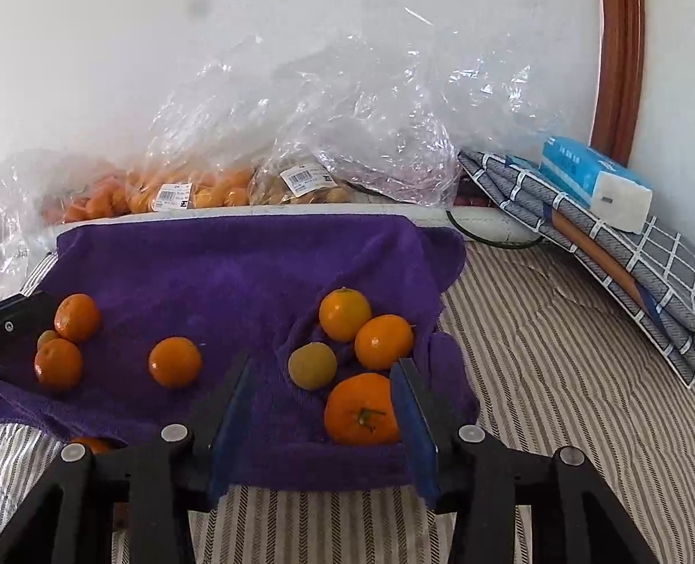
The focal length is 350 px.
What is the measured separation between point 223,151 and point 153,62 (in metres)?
0.169

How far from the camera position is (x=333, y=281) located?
0.861 ft

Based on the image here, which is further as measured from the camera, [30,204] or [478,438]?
[30,204]

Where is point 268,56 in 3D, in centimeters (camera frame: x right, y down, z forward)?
(-9.2, -27.6, 35.7)

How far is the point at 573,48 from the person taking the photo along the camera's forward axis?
1.175 feet

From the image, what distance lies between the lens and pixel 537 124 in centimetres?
43.2

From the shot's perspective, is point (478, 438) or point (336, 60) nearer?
point (478, 438)

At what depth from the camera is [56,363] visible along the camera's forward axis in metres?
0.172

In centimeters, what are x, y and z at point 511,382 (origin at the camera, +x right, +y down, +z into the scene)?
(10.8, 6.5, 20.6)

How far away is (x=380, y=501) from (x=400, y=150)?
28.8 cm

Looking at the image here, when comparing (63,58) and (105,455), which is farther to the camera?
(63,58)

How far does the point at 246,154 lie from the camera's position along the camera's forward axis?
1.258 ft

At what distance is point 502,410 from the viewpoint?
19.1cm

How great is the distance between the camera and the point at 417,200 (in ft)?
1.004

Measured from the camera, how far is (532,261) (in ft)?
1.011

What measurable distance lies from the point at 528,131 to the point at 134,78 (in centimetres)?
55.6

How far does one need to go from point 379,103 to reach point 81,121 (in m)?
0.425
